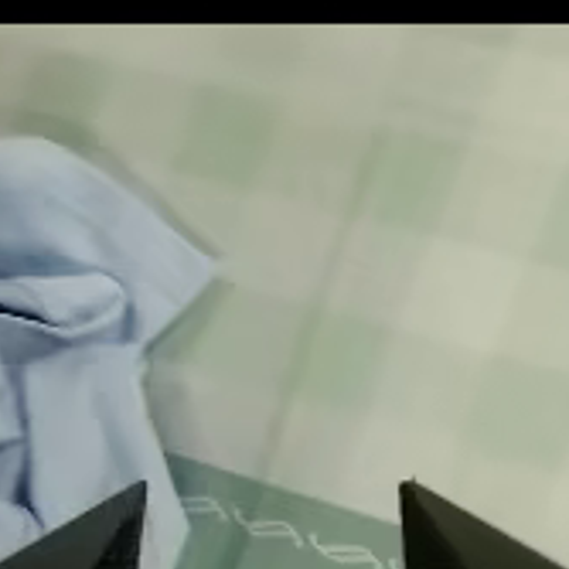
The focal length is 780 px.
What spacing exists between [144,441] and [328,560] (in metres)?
0.095

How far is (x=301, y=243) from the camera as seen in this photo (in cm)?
34.0

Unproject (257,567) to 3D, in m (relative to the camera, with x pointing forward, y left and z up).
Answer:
(0.339, 0.012, -0.126)

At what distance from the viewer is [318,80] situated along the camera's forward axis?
1.123 ft

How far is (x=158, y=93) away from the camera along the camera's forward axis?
0.358m

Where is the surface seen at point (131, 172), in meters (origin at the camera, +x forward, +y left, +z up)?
(0.358, 0.070, 0.051)

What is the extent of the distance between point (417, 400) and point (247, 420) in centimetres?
7.5

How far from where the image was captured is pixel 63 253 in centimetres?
34.2

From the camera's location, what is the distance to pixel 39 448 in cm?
32.7

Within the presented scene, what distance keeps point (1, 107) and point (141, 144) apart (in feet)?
0.239

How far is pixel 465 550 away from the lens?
0.489ft

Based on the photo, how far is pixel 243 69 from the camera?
1.147 ft

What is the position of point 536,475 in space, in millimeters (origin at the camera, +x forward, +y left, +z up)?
(315, -103, -78)

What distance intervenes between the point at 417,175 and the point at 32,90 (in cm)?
18.3

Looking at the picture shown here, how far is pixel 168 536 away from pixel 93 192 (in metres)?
0.154

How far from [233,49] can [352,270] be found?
11.1cm

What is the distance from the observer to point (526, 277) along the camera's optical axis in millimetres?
320

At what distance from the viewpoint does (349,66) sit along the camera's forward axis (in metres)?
0.340
